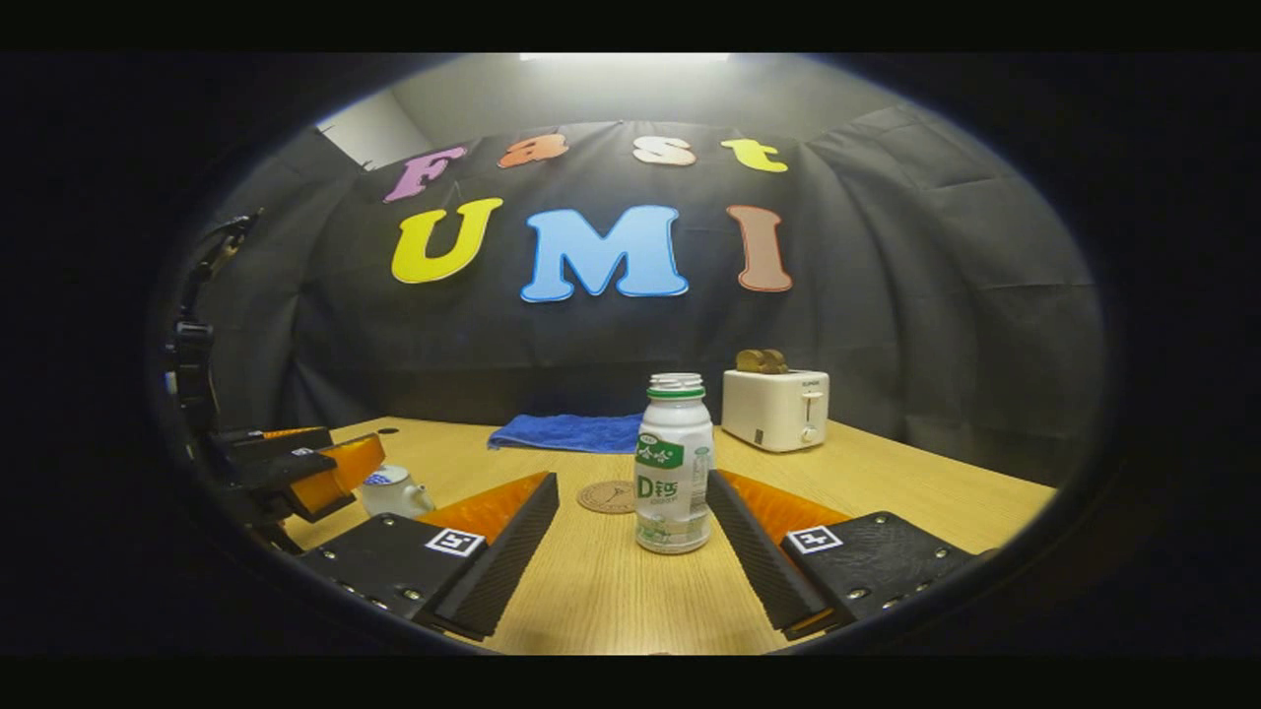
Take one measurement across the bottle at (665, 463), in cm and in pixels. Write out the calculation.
Real span ~ 5.5 cm
Edges: (634, 463), (714, 463)
Span in pixels = 714 - 634 = 80 px
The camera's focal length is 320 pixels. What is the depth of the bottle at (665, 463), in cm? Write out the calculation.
Distance from the camera = focal length * real span / span in pixels = 320 * 5.5 / 80 = 22.0 cm
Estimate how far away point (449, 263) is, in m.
0.676
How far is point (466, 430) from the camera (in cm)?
63.6
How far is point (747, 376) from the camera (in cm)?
49.7
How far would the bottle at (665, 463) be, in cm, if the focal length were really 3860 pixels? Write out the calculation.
Distance from the camera = focal length * real span / span in pixels = 3860 * 5.5 / 80 = 265.4 cm
